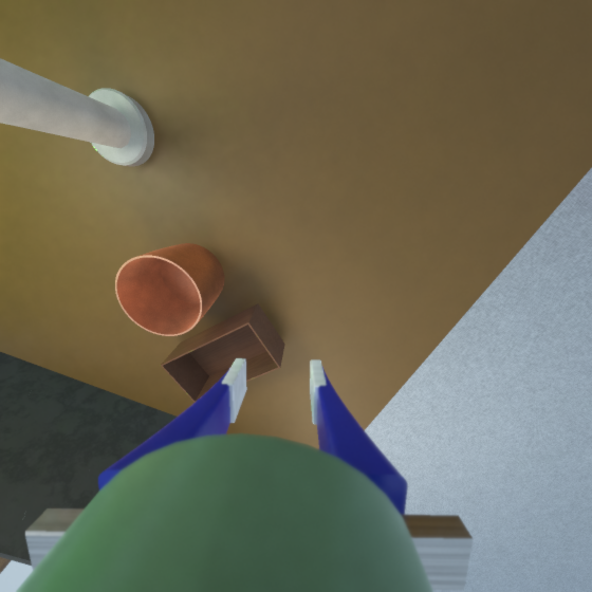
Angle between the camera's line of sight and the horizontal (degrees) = 66
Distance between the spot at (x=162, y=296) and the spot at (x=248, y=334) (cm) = 16.8
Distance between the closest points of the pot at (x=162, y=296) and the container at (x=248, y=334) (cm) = 4.1
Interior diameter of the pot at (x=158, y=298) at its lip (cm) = 11.7
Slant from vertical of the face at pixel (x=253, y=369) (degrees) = 0
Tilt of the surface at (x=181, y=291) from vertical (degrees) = 89
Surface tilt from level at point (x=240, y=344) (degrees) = 0
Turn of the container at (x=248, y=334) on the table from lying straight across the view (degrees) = 29
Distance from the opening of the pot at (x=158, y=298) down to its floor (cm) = 9.8
